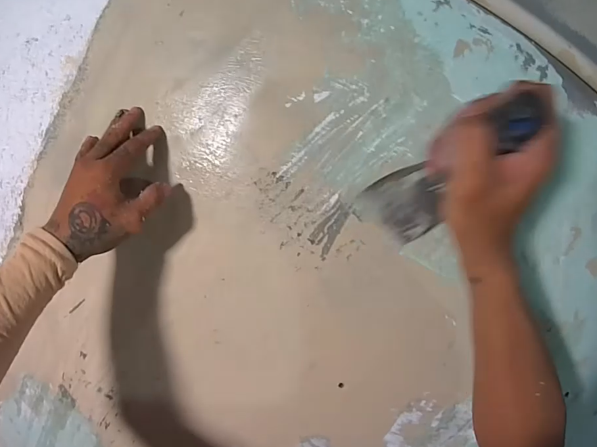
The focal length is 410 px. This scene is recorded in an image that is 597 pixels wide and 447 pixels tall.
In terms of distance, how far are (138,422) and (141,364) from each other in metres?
0.105

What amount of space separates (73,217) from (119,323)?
19.2cm

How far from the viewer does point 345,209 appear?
383mm

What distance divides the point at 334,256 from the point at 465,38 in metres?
0.247

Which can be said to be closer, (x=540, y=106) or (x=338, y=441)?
(x=540, y=106)

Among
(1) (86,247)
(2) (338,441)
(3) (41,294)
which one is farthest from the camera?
(2) (338,441)

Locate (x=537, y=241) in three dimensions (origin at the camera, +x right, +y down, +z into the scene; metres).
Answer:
(0.242, 0.024, 0.358)

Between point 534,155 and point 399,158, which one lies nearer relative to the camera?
point 534,155

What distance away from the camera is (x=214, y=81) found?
1.245 ft

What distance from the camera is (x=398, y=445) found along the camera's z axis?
42.2cm

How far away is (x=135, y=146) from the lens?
1.181 feet

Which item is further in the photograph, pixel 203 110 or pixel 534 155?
pixel 203 110

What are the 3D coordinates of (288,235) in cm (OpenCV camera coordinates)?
(-1.0, 1.2, 39.4)

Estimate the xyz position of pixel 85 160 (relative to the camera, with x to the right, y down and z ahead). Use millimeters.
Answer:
(-195, -56, 333)

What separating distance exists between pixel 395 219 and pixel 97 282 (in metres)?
0.351

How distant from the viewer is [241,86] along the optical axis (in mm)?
377

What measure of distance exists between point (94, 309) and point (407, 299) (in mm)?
370

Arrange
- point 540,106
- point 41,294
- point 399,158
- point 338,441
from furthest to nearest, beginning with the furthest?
point 338,441 > point 399,158 > point 41,294 > point 540,106

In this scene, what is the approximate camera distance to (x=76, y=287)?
45.6 centimetres

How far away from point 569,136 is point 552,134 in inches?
6.57

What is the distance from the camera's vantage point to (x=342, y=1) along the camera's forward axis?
347mm

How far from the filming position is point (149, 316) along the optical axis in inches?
17.43

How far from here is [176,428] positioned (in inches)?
18.49
